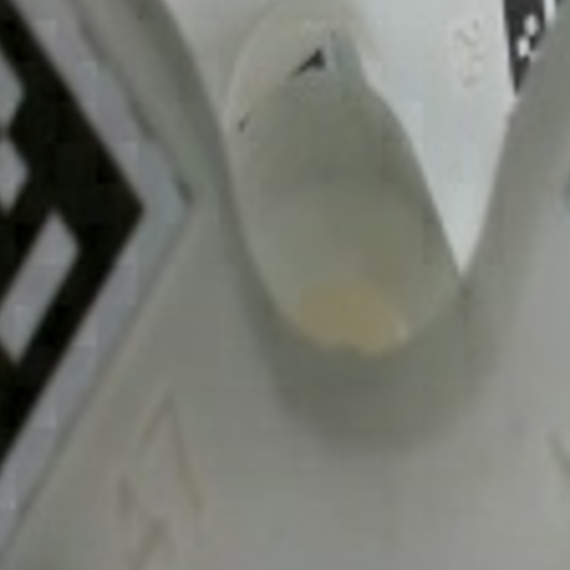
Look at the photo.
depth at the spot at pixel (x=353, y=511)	0.07 meters
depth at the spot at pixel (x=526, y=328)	0.07 meters
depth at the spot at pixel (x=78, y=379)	0.07 meters
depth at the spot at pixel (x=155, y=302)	0.06 meters
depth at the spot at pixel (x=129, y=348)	0.07 meters
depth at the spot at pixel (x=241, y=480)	0.07 meters
